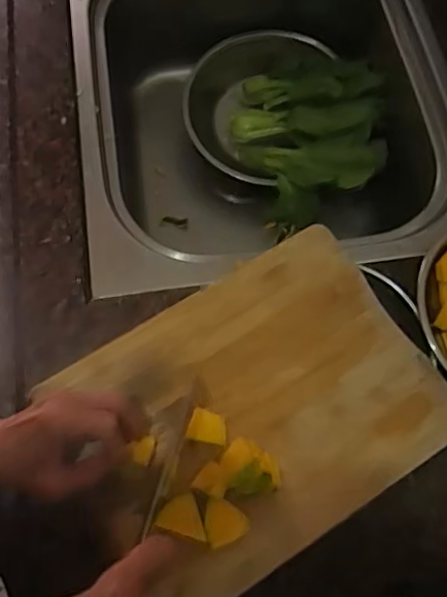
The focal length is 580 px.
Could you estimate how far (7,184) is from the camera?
1.886 ft

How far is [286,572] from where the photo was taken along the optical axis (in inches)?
20.10

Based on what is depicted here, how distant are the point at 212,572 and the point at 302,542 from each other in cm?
7.4

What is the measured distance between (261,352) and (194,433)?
0.091 meters

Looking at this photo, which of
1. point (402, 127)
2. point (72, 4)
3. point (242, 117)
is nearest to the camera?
point (72, 4)

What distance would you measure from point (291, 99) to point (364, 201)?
0.171m

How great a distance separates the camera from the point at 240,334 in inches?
20.90

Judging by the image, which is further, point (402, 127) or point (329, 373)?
point (402, 127)

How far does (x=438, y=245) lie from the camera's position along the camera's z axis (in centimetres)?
56.5

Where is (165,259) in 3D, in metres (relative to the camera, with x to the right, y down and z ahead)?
(-0.058, -0.040, 0.572)

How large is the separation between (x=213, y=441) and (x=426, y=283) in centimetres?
24.7

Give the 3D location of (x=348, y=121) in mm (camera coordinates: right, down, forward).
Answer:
(157, -225, 725)

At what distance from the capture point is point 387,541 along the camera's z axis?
1.681 ft

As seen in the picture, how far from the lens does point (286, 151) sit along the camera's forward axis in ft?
2.538

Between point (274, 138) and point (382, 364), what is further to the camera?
point (274, 138)

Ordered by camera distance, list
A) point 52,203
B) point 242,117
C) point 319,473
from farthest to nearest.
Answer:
point 242,117 → point 52,203 → point 319,473

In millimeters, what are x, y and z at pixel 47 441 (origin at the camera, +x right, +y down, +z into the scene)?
(-129, 103, 430)

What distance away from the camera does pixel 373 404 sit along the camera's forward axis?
0.523 m

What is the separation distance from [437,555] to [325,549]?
8.6 centimetres

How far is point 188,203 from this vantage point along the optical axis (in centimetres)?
79.2

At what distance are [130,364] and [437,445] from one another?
0.866ft

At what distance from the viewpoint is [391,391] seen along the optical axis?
527mm

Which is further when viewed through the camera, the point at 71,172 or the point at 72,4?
the point at 72,4
